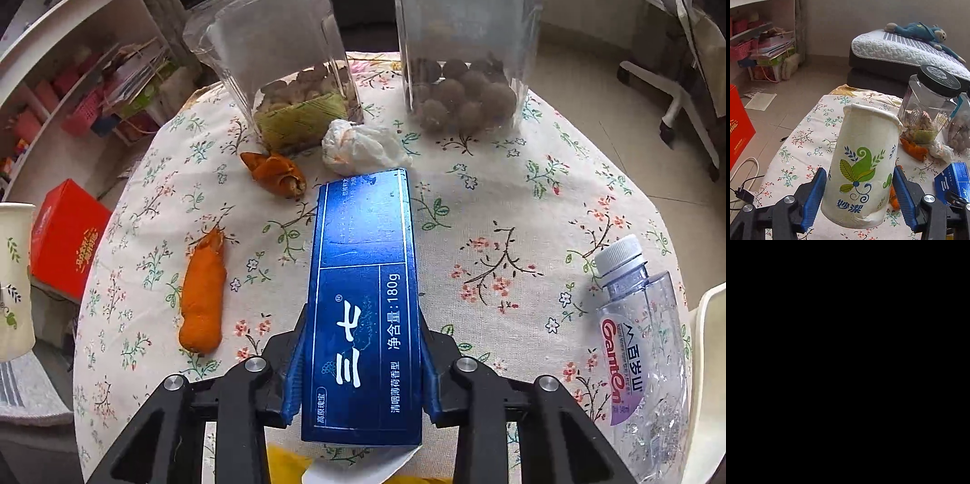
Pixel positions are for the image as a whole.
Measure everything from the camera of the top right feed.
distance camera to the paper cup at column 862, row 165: 8.4 cm
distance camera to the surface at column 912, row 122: 29.9 cm
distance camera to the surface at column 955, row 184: 19.4 cm
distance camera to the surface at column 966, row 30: 70.3 cm
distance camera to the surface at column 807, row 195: 7.7 cm
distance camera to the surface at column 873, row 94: 43.2 cm
